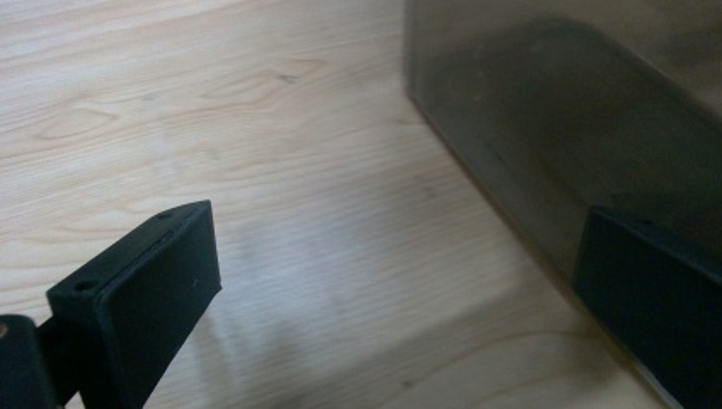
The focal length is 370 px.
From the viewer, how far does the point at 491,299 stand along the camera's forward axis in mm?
129

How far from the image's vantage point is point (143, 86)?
0.180m

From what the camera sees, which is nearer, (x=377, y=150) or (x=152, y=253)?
(x=152, y=253)

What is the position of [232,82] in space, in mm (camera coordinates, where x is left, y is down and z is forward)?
(63, -60, 181)

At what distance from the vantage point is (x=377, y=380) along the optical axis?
11.5cm

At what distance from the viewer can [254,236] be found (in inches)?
5.53

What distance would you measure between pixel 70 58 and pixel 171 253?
183 mm

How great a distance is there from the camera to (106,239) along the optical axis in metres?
0.140

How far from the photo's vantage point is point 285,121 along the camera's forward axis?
16.9 cm

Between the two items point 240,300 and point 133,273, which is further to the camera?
point 240,300

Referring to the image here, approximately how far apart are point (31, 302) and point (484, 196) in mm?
171

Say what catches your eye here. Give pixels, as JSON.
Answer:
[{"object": "translucent box wall", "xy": [562, 145]}]

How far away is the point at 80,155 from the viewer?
159mm

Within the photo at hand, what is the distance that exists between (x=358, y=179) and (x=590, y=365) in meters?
0.103

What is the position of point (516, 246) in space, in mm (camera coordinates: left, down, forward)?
(-59, 16, 139)

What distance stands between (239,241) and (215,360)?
0.042 metres

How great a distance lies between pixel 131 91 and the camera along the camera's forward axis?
0.178 m

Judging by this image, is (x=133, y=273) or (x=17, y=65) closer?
(x=133, y=273)
